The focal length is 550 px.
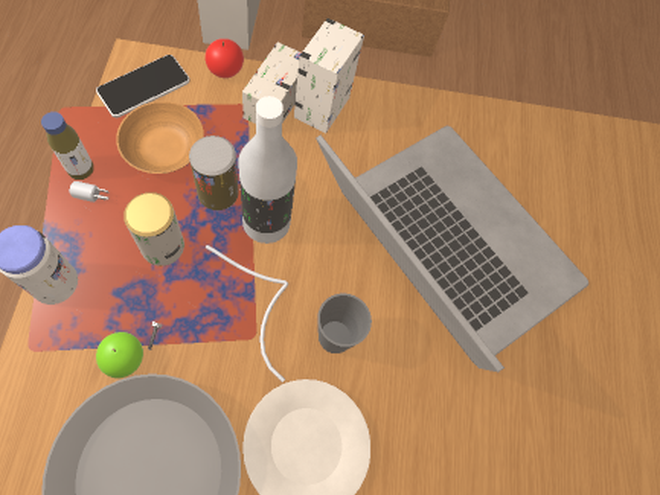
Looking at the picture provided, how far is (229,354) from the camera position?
78.5 cm

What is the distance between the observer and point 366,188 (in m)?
0.899

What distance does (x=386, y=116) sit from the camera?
38.26 inches

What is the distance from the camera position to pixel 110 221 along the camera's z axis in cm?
83.8

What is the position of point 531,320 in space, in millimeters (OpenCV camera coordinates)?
(301, 109, 846)

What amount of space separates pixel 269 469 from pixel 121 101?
2.091ft

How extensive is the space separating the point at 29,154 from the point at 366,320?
5.269ft

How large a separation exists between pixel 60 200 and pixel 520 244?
28.94 inches

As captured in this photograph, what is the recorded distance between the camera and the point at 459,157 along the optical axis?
3.090 feet

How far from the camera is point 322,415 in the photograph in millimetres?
766

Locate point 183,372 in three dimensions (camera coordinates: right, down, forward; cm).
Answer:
(-20.6, 17.5, 76.8)

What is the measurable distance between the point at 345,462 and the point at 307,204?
38.8 centimetres

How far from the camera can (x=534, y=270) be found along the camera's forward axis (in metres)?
0.878

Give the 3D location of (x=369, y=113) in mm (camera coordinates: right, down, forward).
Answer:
(70, -239, 970)

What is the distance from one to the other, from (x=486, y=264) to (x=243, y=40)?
1558 millimetres

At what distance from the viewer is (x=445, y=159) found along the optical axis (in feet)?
3.076

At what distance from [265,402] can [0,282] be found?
1.314 m

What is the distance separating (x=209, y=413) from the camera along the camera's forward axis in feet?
2.395
